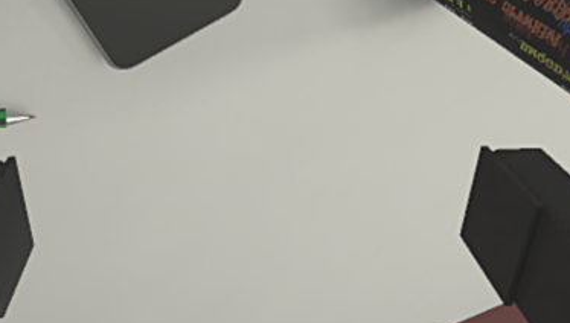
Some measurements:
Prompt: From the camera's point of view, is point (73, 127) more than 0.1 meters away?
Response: Yep.

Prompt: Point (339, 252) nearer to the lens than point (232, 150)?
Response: Nope.

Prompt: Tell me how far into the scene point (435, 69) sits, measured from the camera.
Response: 0.349 meters.

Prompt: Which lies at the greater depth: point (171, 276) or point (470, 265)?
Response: Point (470, 265).

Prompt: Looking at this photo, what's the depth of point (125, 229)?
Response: 0.308 meters.

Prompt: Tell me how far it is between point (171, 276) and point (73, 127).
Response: 0.167 meters.

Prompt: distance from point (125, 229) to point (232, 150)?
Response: 0.080 meters.

